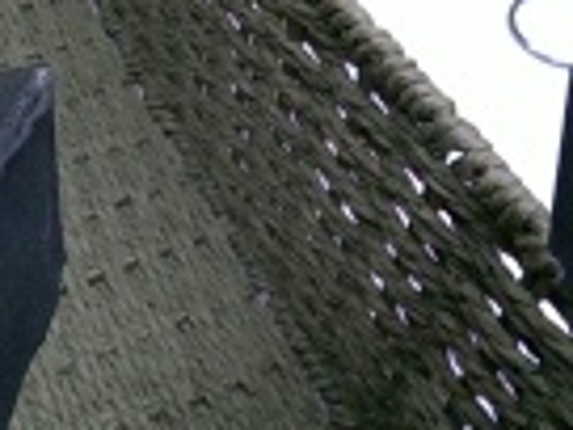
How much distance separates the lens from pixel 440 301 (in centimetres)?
18.6

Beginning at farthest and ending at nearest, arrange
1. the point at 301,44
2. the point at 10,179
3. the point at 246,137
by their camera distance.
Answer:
1. the point at 246,137
2. the point at 301,44
3. the point at 10,179

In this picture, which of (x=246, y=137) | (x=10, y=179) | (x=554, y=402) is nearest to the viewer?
(x=10, y=179)

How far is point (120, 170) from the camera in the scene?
29.8 centimetres

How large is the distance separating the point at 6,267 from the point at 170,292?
0.185 m

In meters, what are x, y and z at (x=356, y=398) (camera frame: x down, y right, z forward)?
(0.047, 0.018, 0.240)

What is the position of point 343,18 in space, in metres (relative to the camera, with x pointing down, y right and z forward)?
(-0.040, 0.011, 0.184)

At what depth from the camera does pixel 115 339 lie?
26.0cm

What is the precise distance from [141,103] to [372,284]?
140 mm

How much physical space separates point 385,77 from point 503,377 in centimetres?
6.0

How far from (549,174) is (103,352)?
16.6 centimetres

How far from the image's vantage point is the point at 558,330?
0.513 feet

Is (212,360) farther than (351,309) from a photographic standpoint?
Yes

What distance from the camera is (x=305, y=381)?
0.844 feet

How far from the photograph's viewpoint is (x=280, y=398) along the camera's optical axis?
25.4 centimetres

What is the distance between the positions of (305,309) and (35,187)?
160 millimetres

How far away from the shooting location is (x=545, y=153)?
0.329 meters

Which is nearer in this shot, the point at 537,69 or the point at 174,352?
the point at 174,352

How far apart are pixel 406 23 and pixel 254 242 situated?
14.4 cm

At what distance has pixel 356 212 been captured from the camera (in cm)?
20.6

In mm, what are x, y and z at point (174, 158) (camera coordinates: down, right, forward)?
(-19, -37, 303)

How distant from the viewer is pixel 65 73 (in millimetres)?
324

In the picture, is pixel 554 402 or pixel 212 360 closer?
pixel 554 402
